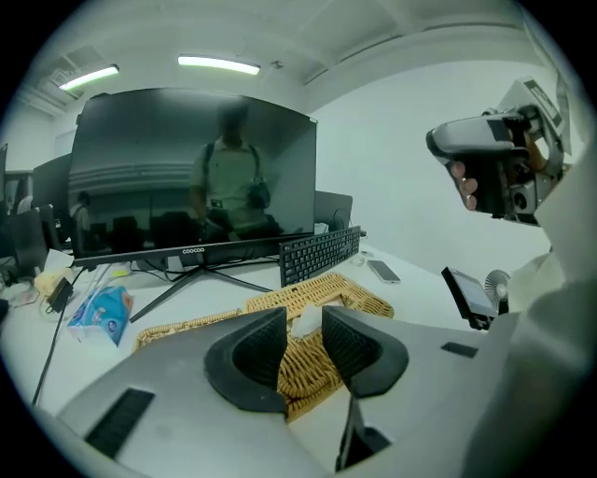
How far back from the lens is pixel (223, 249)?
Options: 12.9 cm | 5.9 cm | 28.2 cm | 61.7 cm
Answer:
28.2 cm
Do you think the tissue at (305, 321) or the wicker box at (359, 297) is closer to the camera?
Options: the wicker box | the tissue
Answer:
the tissue
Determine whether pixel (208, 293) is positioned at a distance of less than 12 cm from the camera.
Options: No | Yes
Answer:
No
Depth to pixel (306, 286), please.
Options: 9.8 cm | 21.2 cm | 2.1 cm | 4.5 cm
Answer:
21.2 cm
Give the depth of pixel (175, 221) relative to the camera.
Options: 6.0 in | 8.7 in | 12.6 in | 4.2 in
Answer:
8.7 in
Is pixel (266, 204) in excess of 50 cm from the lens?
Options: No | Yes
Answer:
No
